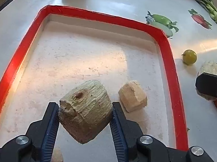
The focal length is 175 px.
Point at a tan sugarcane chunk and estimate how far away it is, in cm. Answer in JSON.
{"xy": [85, 115], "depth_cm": 9.9}
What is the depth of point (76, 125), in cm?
9.9
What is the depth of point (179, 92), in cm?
19.4
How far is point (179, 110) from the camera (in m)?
0.181
